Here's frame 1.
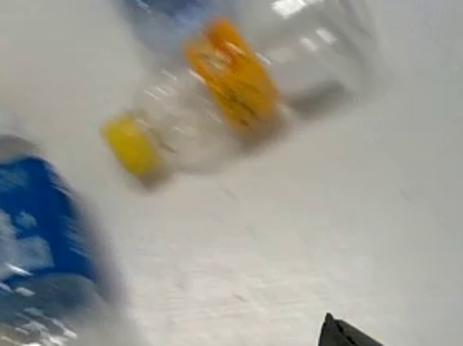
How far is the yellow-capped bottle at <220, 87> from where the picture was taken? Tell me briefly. 0.329 m from the camera.
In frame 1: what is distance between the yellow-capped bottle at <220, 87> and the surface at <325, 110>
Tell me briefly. I get 0.073 m.
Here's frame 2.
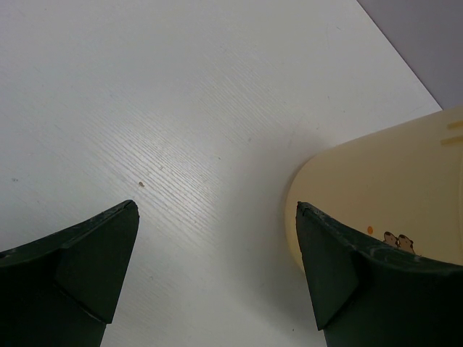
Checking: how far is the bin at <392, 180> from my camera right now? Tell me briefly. 0.235 m from the camera.
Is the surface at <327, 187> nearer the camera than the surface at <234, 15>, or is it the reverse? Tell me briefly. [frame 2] It looks like the surface at <327, 187> is nearer.
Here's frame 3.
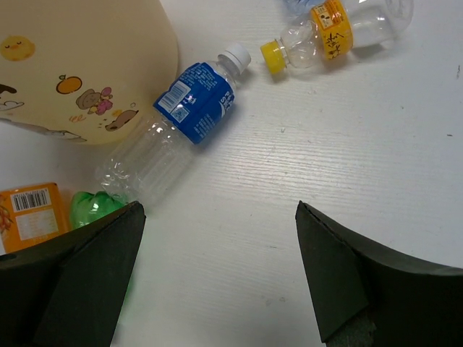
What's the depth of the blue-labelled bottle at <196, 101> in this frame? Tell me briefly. The camera is 0.278 m from the blue-labelled bottle at <196, 101>.
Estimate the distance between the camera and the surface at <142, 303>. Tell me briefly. About 0.319 m from the camera.
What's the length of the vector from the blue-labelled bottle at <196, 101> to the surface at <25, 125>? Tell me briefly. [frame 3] Around 0.159 m, point to point.
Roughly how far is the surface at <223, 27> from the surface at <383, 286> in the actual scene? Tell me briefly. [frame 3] That's roughly 0.366 m.
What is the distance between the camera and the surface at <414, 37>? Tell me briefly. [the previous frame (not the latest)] It's about 0.505 m away.
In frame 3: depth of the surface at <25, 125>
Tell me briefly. Its depth is about 0.259 m.
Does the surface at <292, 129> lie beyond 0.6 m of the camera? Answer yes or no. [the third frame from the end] no
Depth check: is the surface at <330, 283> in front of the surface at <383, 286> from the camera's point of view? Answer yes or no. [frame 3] no
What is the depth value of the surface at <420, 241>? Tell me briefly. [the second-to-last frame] Looks like 0.201 m.
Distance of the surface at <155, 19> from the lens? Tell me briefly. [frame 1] It's 0.368 m away.
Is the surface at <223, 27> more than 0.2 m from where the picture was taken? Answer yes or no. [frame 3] yes
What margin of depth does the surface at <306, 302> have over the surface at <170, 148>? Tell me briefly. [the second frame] The surface at <306, 302> is farther by 0.051 m.
